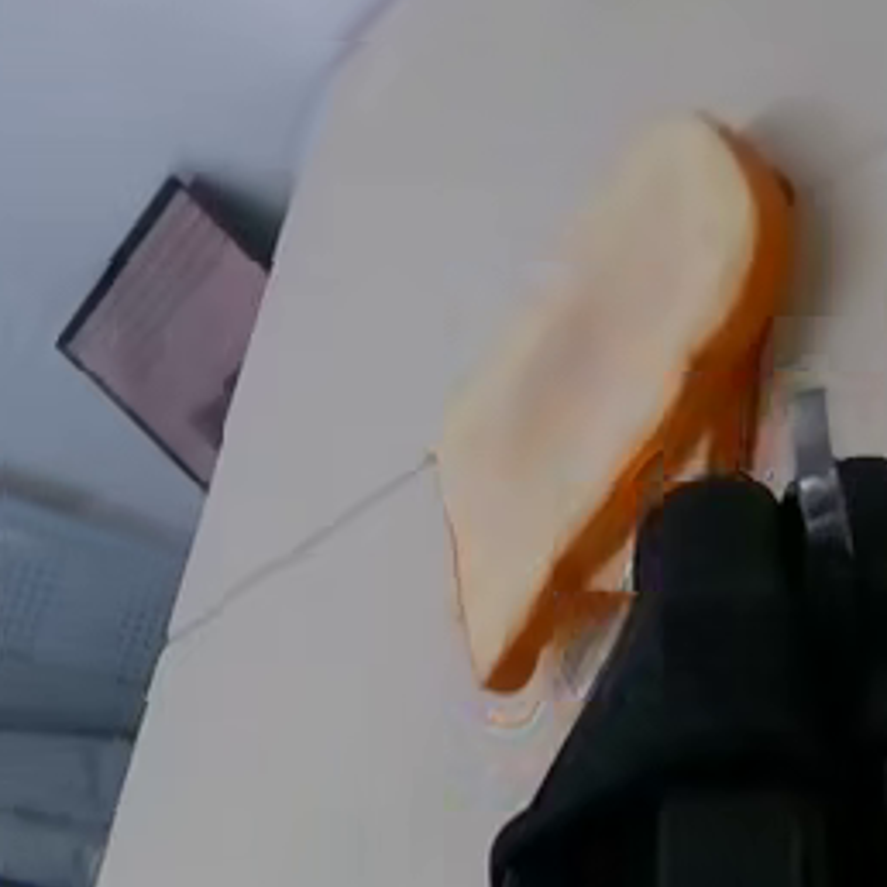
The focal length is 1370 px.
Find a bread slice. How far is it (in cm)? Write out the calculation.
Position in the image: (620, 366)
Opposite edges: (461, 598), (761, 166)
Apparent size = √((761 − 461)² + (598 − 166)²) = 526 px
Actual size ≈ 13.2 cm
Distance = focal length × actual size ÷ apparent size = 1370 × 13.2 ÷ 526 = 34.4 cm
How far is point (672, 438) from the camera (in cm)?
29.9
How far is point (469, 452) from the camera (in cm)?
37.7
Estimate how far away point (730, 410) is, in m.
0.304
